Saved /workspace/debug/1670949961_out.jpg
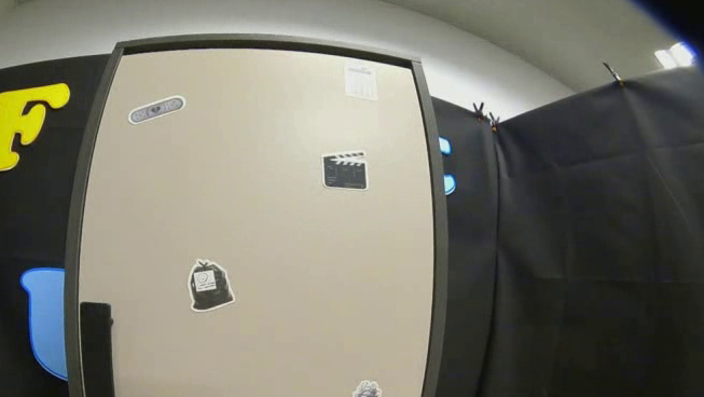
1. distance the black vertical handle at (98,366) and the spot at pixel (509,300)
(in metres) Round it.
1.12 m
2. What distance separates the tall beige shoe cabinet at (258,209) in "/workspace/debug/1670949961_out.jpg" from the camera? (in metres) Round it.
0.31 m
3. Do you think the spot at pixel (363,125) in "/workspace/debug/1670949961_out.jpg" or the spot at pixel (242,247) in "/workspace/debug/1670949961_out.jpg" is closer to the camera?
the spot at pixel (242,247) in "/workspace/debug/1670949961_out.jpg"
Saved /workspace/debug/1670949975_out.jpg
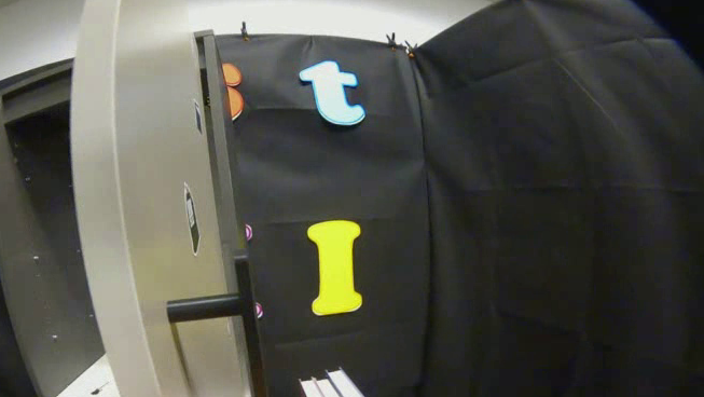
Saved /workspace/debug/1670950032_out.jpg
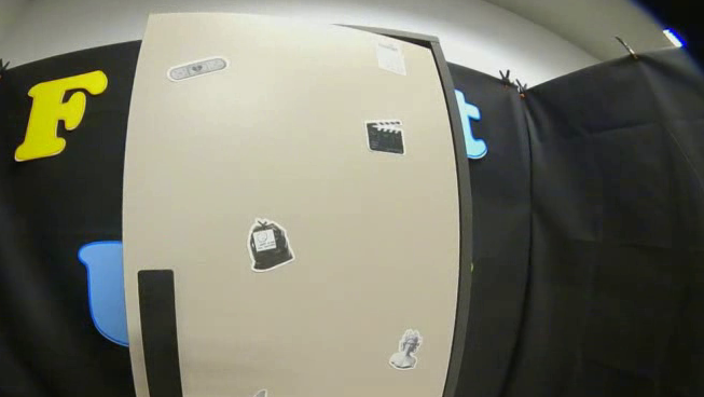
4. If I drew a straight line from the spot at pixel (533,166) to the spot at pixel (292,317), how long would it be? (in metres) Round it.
1.15 m
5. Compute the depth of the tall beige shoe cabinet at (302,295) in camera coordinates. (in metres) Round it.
0.29 m
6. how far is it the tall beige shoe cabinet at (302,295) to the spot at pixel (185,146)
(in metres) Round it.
0.18 m
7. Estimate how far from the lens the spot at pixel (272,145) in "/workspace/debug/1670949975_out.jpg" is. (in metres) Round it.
1.05 m
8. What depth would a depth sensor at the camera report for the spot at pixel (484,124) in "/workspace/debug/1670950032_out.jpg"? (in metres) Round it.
1.14 m
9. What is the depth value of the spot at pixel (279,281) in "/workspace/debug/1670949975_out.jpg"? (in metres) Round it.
0.99 m
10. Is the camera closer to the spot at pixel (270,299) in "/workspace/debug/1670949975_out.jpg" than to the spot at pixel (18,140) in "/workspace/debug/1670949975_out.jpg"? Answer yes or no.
no
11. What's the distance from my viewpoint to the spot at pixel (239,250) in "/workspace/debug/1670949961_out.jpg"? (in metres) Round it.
0.29 m
